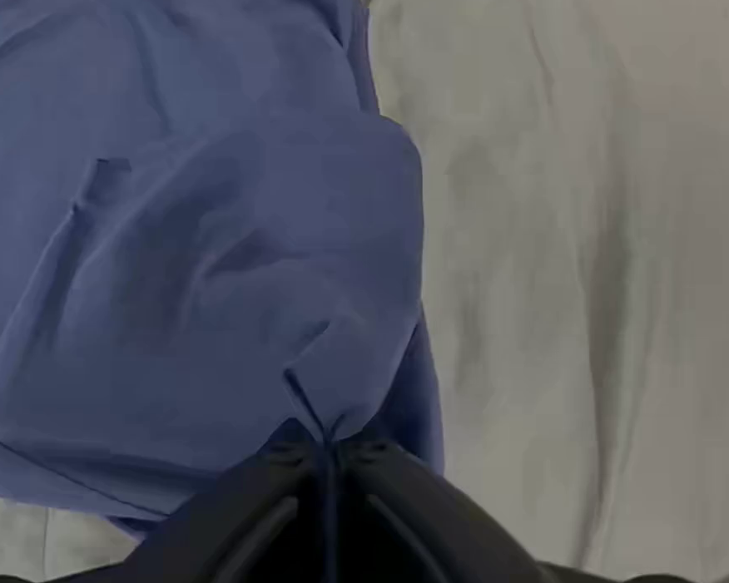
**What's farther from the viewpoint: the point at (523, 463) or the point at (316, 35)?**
the point at (316, 35)

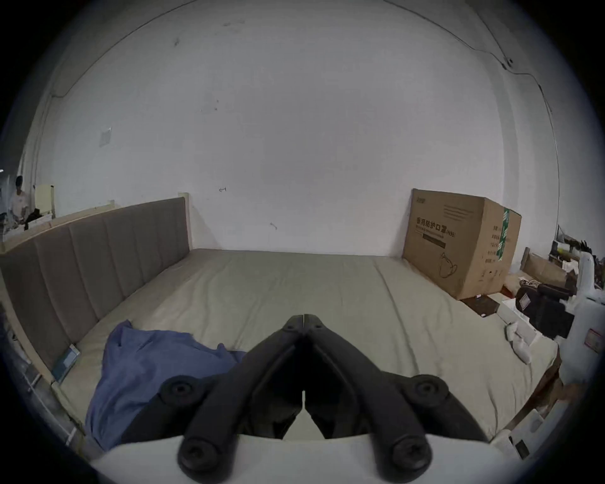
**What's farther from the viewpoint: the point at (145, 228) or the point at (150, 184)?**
the point at (150, 184)

